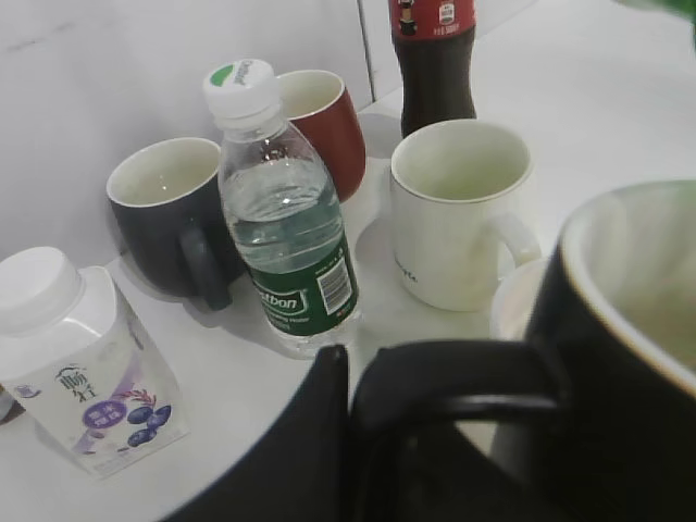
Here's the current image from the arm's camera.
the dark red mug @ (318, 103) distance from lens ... 17.3 in
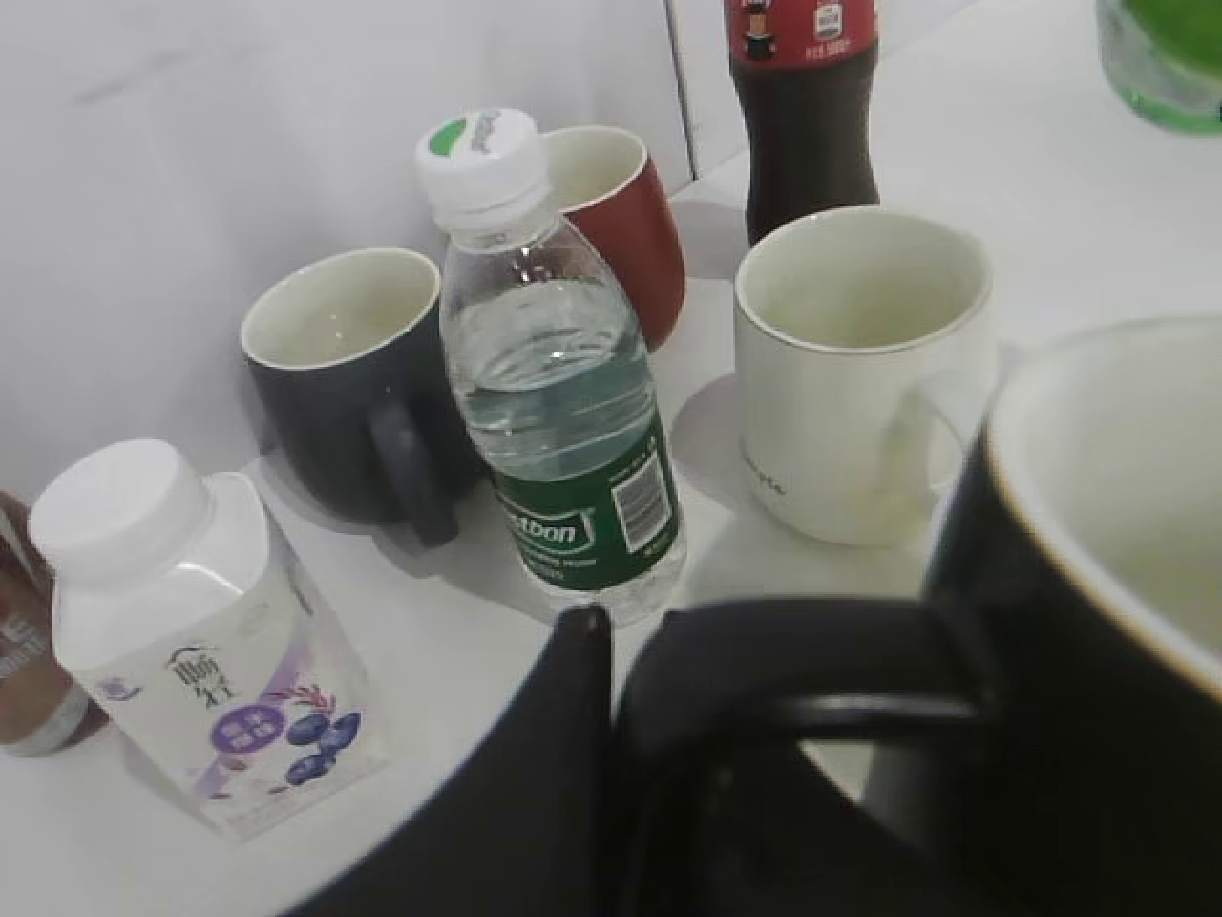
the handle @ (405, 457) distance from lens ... 12.7 in
